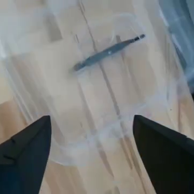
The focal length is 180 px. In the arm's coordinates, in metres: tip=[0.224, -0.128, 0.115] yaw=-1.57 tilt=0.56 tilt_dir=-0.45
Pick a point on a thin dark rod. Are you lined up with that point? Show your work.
Thin dark rod: at (108, 51)
Going straight down, the gripper lands at: (59, 122)
Offset right in the picture ≈ 0.070 m
Offset up in the picture ≈ 0.105 m
Picture right, in the arm's axes = (cos(yaw), sin(yaw)) = (cos(-1.57), sin(-1.57)) = (0.001, -1.000)
Picture up, in the arm's axes = (-sin(yaw), cos(yaw)) = (1.000, 0.001)
Move = offset right × picture right + offset up × picture up = 0.070 × (0.001, -1.000) + 0.105 × (1.000, 0.001) = (0.105, -0.070) m
Target = tip + move = (0.224, -0.128) + (0.105, -0.070) = (0.329, -0.198) m
Length of the move = √(0.105² + (-0.070)²) = 0.126 m
Lined up (within 0.02 m)? 0.126 ≥ 0.02, so no
